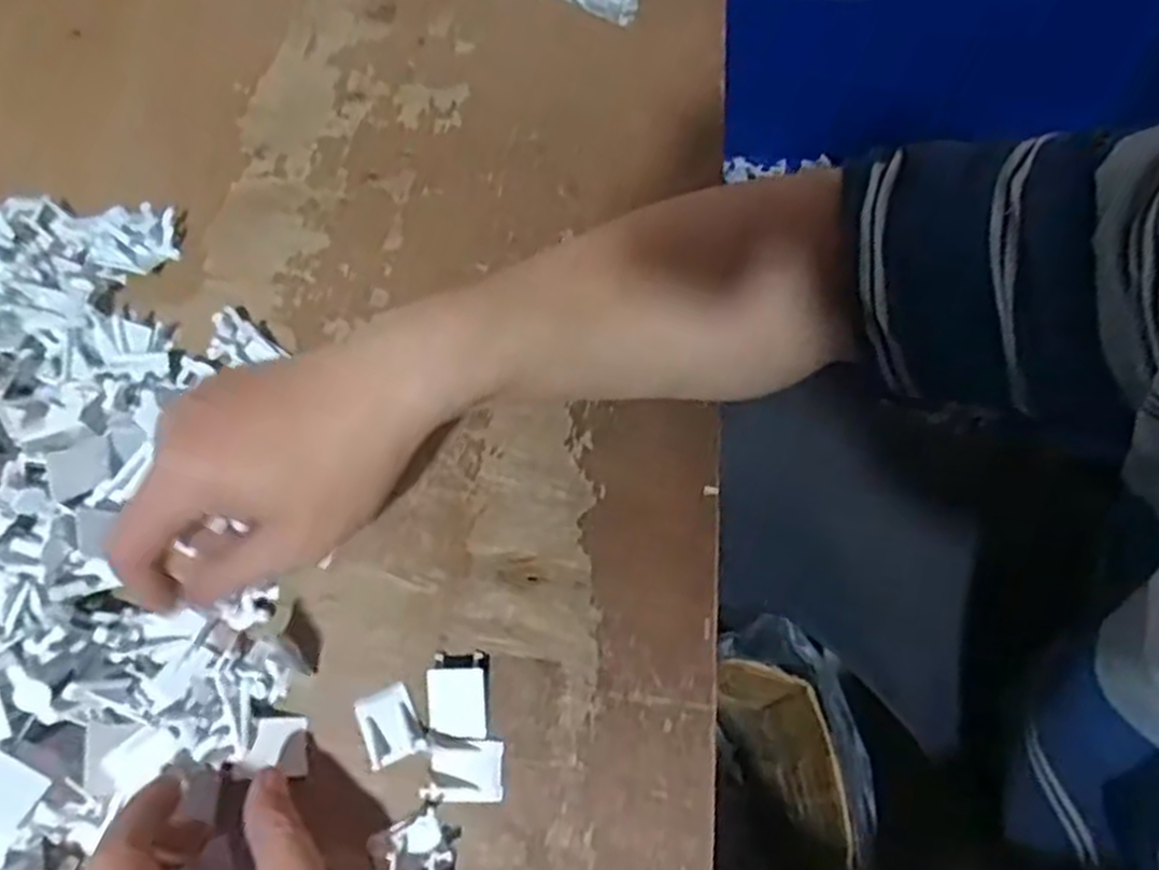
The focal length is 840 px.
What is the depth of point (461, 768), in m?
0.348
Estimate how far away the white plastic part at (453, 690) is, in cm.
35.9
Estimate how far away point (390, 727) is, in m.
0.356
